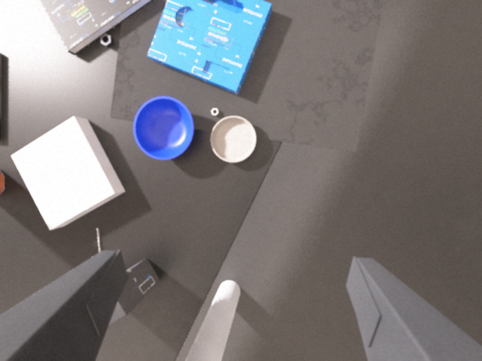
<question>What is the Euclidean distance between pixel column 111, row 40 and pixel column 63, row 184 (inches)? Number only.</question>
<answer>9</answer>
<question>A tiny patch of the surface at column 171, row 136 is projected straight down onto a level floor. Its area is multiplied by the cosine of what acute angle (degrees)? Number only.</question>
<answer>0</answer>
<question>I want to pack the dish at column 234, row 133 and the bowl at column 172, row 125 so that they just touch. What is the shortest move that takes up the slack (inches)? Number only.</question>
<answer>1</answer>
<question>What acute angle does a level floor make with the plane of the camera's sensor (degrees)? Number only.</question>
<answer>8</answer>
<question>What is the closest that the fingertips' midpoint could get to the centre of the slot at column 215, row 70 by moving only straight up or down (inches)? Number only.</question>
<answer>7</answer>
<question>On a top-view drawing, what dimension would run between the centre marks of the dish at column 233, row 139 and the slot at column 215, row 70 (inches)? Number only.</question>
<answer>4</answer>
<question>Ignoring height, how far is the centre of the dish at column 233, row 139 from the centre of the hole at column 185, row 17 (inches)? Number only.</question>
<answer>7</answer>
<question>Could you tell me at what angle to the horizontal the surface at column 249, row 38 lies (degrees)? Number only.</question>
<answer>0</answer>
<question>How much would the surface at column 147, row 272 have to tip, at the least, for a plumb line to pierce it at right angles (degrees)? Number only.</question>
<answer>90</answer>
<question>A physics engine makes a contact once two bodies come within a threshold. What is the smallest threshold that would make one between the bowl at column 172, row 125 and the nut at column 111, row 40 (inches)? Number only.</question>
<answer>5</answer>
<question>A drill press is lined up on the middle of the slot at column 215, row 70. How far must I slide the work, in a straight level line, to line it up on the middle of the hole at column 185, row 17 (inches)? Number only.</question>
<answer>3</answer>
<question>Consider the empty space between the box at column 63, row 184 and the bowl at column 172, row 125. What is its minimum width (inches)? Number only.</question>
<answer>3</answer>
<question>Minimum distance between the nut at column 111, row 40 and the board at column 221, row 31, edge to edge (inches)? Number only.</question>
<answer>3</answer>
